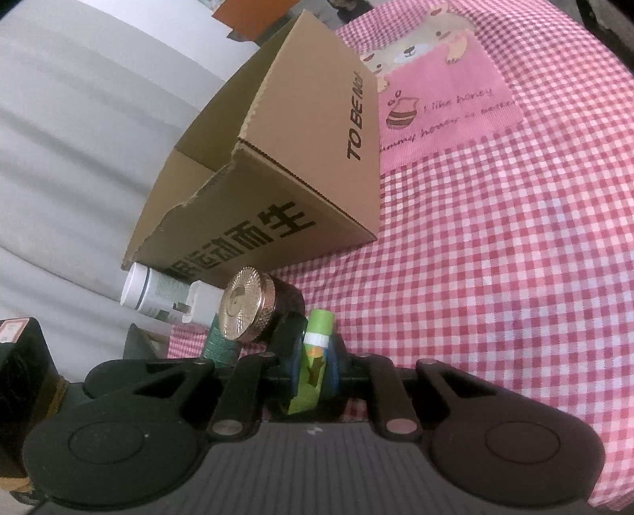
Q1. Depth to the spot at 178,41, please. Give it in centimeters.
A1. 99.7 cm

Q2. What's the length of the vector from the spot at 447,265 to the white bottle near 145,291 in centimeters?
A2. 27.0 cm

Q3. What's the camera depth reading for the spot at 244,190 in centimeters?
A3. 15.4 cm

